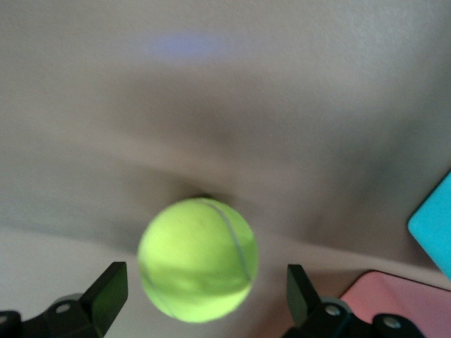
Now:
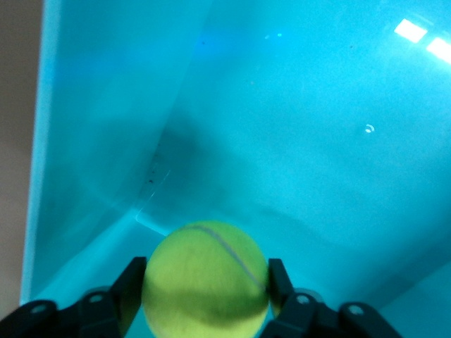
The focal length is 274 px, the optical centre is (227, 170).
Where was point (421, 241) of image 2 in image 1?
out of view
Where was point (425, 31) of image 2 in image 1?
out of view
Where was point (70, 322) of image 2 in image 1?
on the gripper
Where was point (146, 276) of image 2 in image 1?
moved
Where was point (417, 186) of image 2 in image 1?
out of view
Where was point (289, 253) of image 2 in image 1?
out of view
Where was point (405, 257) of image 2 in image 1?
out of view
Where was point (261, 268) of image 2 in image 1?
moved
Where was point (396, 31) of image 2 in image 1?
out of view
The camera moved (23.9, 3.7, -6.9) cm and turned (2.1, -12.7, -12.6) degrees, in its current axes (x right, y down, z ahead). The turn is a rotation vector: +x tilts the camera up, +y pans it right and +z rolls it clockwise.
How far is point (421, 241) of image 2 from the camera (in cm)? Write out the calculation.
Same point in image 1: out of view, so can't triangulate
Depth ~ 19.0 cm
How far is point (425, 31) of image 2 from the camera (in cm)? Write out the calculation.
Same point in image 1: out of view, so can't triangulate
Depth ~ 13.6 cm
